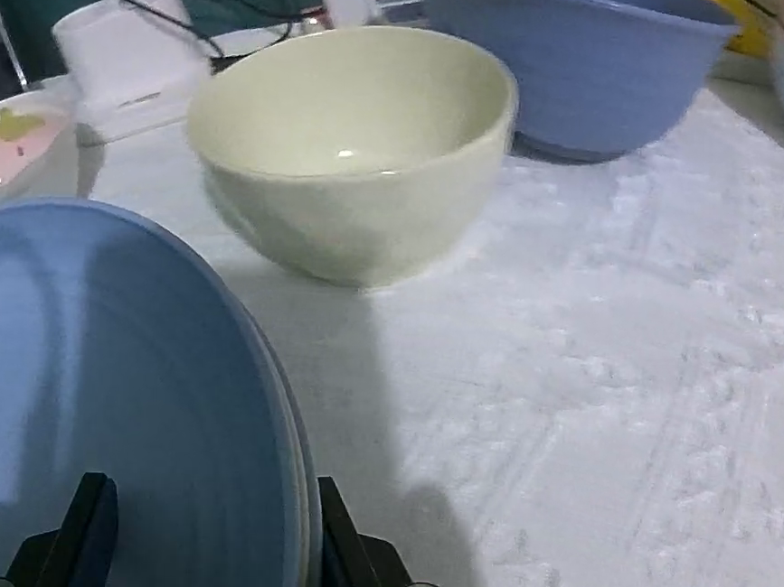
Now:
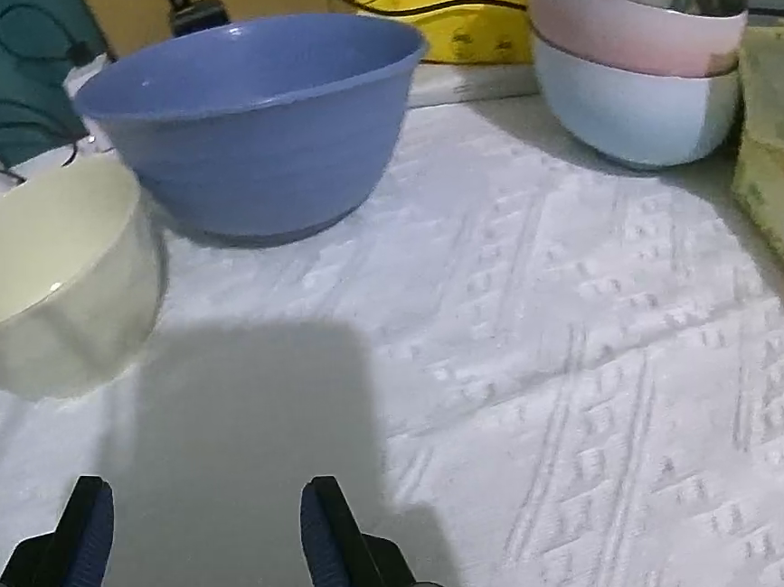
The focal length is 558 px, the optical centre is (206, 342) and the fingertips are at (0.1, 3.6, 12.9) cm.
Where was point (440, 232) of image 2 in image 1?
[711, 187]
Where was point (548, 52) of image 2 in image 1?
out of view
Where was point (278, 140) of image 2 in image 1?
[636, 56]
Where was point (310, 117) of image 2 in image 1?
[662, 45]
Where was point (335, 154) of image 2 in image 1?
[659, 89]
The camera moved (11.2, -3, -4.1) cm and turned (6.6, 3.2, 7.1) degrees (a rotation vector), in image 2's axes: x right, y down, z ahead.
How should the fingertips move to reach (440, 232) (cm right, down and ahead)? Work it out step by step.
In image 1: (711, 187)
Lens distortion: too large to triangulate
Depth ≈ 23.3 cm
Right of the camera ≈ 10.6 cm
Down from the camera ≈ -5.0 cm
Offset = (right, down, depth) − fingertips = (10.6, -5.0, 23.3) − (0.1, 3.6, 12.9) = (10.5, -8.6, 10.4) cm
Between the fingers? no
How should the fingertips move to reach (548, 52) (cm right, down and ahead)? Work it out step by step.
In image 1: out of view, so can't triangulate
Depth ≈ 19.4 cm
Right of the camera ≈ 15.6 cm
Down from the camera ≈ -13.3 cm
Offset = (right, down, depth) − fingertips = (15.6, -13.3, 19.4) − (0.1, 3.6, 12.9) = (15.5, -16.9, 6.5) cm
Between the fingers? no
